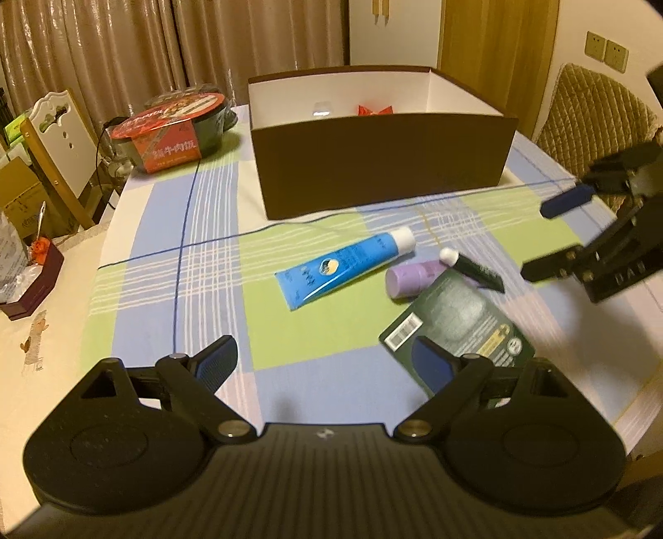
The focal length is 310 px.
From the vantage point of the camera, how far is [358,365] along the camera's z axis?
0.235 m

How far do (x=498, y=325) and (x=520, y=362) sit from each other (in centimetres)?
3.6

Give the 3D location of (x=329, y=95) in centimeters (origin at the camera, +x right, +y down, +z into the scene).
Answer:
(0.7, -29.2, 47.7)

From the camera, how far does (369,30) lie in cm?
99.1

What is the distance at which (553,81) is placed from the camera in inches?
28.08

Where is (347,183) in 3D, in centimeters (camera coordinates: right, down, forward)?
(2.4, -9.1, 34.0)

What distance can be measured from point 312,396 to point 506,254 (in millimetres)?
257

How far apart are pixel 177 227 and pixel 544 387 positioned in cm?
39.3

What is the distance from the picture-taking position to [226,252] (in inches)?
12.82

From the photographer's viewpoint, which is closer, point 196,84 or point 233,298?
point 233,298

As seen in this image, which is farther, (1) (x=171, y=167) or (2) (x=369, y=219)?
(1) (x=171, y=167)

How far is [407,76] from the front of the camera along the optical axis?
472mm

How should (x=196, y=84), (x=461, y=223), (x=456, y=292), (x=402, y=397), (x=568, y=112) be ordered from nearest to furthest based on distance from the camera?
(x=402, y=397) → (x=456, y=292) → (x=461, y=223) → (x=568, y=112) → (x=196, y=84)

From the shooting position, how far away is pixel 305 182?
0.327m

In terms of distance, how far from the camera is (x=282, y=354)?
0.801 ft

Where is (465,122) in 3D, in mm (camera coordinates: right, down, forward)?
(164, -166, 307)

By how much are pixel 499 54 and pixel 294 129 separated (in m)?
0.848

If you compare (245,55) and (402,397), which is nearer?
(402,397)

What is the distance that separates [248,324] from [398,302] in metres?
0.136

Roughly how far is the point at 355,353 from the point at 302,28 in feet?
4.940

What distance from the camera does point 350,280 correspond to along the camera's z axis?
286mm

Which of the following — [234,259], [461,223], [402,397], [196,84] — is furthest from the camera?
[196,84]

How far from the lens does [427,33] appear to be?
67.0 cm
